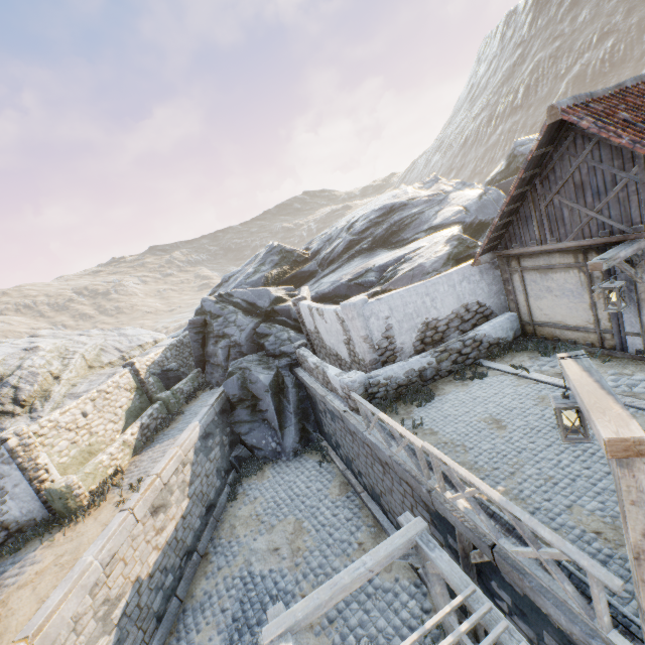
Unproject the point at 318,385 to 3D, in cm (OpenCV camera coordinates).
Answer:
(-14, 255, 1304)

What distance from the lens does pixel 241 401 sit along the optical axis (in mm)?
15977

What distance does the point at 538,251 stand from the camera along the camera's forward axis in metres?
8.75

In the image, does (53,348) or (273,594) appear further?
(53,348)

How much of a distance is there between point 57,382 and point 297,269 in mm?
16352

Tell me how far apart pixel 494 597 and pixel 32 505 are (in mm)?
13003

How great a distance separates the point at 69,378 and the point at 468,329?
2064 centimetres

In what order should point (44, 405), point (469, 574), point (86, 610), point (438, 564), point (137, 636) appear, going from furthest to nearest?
1. point (44, 405)
2. point (137, 636)
3. point (86, 610)
4. point (469, 574)
5. point (438, 564)

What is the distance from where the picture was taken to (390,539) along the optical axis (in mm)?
5871

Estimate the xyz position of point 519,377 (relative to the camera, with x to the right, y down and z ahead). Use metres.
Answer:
(5.33, 1.48, 8.72)

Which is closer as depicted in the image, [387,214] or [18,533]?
[18,533]

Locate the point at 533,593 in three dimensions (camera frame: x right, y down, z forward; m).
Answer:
(2.84, 3.64, 4.34)

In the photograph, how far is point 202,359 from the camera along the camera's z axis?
19688 mm

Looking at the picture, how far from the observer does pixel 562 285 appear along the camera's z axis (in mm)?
8594

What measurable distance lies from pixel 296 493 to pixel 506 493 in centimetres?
879

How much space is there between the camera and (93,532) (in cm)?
907

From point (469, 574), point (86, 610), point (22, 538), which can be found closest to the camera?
point (469, 574)

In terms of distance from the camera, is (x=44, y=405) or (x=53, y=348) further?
(x=53, y=348)

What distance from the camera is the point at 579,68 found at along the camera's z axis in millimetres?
69188

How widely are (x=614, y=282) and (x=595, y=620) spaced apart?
5.46 m

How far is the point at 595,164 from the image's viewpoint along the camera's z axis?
21.9 feet

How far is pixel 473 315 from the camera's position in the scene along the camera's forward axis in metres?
10.5

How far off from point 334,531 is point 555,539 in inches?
320
